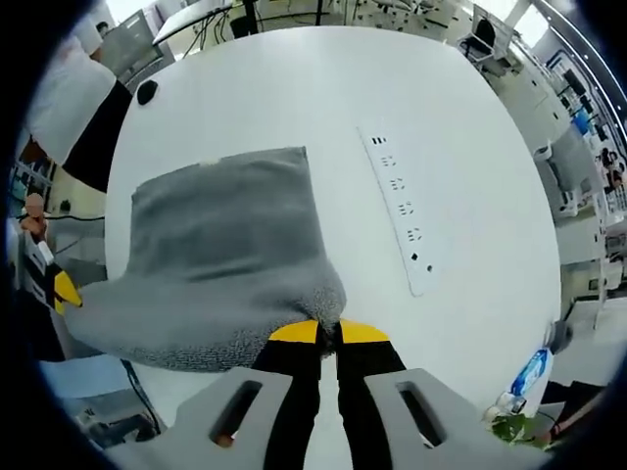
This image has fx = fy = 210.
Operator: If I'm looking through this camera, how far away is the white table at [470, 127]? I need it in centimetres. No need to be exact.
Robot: About 36 centimetres.
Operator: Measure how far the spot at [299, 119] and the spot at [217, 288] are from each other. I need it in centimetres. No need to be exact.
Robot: About 30 centimetres.
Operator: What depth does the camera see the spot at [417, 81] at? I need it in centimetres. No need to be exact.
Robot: About 37 centimetres.
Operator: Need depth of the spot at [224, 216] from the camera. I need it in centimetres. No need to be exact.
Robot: About 27 centimetres.
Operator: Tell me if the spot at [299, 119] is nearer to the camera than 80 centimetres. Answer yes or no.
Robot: Yes.
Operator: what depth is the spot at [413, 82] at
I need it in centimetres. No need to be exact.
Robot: About 37 centimetres.
